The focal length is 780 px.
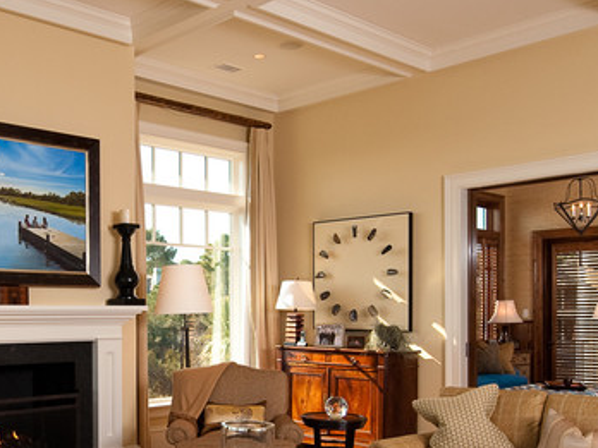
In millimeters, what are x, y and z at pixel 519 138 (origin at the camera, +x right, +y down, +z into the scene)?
(1525, -581, 6123)

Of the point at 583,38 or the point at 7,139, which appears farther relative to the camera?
the point at 583,38

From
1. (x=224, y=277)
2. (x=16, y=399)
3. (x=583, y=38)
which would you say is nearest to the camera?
(x=16, y=399)

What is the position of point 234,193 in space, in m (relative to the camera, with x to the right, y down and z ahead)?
(-0.62, -0.27, 7.17)

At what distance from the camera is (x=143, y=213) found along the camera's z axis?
585cm

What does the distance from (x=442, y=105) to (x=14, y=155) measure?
3373 millimetres

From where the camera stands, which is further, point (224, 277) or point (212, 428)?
point (224, 277)

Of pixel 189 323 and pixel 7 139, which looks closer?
pixel 7 139

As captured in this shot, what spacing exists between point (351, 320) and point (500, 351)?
8.68 ft

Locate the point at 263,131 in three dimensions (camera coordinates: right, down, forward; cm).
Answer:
(-36, -82, 729)

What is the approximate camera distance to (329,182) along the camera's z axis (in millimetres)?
7138

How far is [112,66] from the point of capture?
18.1 ft

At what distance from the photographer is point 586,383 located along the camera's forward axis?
9.63m

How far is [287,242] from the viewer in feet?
24.3

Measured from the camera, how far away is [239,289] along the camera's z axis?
7.01 m

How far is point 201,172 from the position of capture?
6.97m

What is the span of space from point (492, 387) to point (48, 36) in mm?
3521

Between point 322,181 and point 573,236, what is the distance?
13.5 ft

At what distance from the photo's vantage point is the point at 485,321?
9.77 m

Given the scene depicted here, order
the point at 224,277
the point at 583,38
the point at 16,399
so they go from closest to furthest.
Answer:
the point at 16,399 → the point at 583,38 → the point at 224,277

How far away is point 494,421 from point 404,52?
3049mm

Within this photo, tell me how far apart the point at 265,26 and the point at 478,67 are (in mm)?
1787

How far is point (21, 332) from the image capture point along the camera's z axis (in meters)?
4.70
